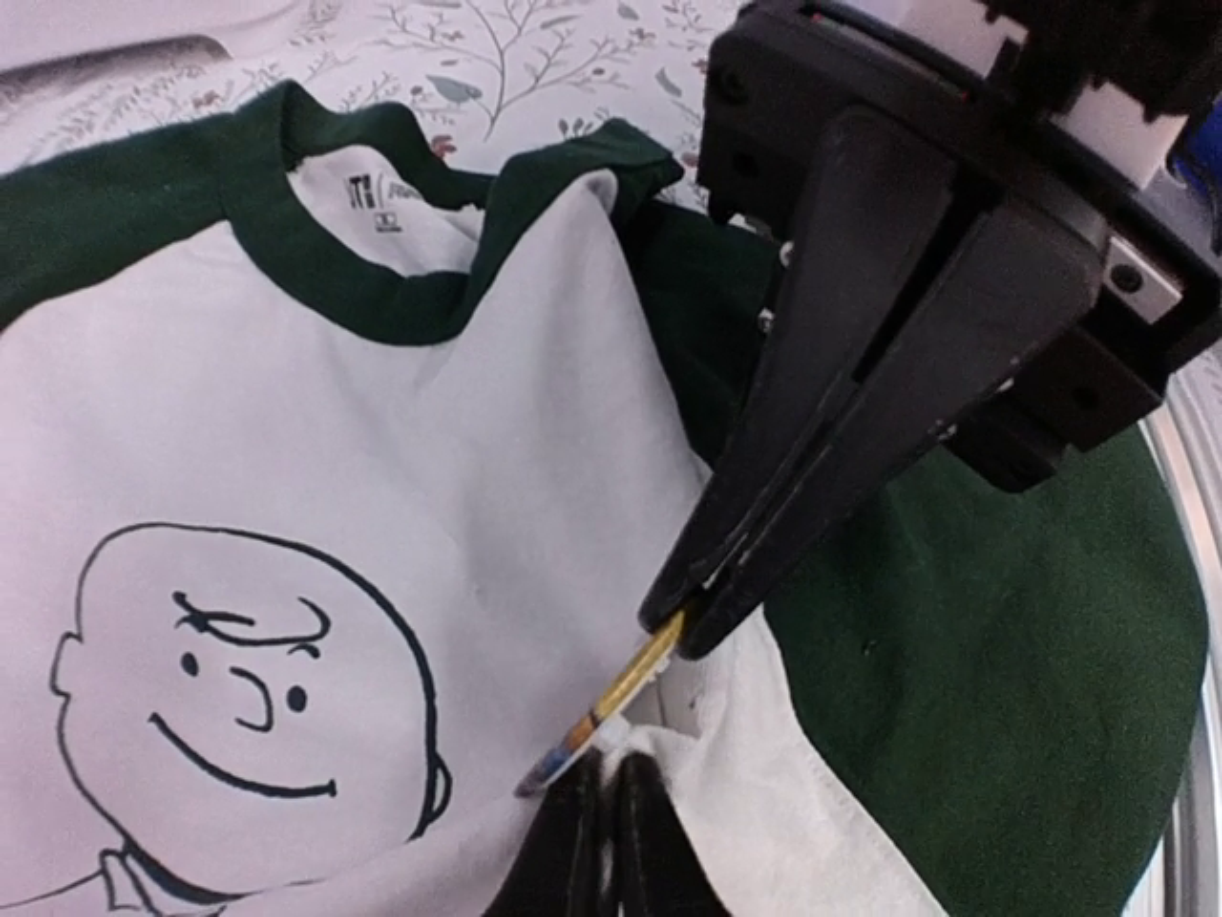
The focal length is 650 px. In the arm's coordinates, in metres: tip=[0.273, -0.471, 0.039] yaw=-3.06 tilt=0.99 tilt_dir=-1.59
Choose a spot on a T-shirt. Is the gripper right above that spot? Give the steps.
T-shirt: pixel (363, 415)
Spot straight below the gripper: (608, 785)
Offset right in the picture ≈ -0.058 m
Offset up in the picture ≈ 0.086 m
Picture right, in the arm's axes = (cos(yaw), sin(yaw)) = (cos(-3.06), sin(-3.06)) = (-0.997, -0.082)
Picture up, in the arm's axes = (-sin(yaw), cos(yaw)) = (0.082, -0.997)
Move = offset right × picture right + offset up × picture up = -0.058 × (-0.997, -0.082) + 0.086 × (0.082, -0.997) = (0.065, -0.081) m
New position = tip + move = (0.273, -0.471) + (0.065, -0.081) = (0.338, -0.552) m
Length of the move = √(0.065² + (-0.081)²) = 0.104 m
Lined up (within 0.02 m)? 0.104 ≥ 0.02, so no
